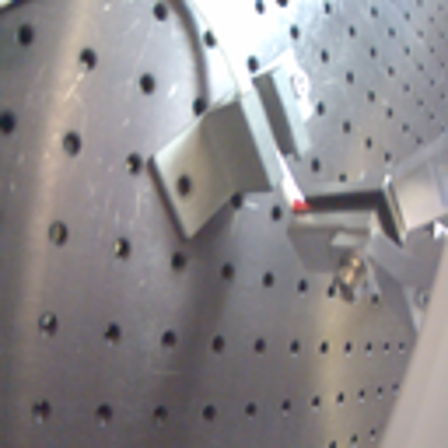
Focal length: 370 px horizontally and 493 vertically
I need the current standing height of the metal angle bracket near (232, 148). 0.029 meters
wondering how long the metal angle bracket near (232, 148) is 0.044 meters
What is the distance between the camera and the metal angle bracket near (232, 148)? 0.146 meters
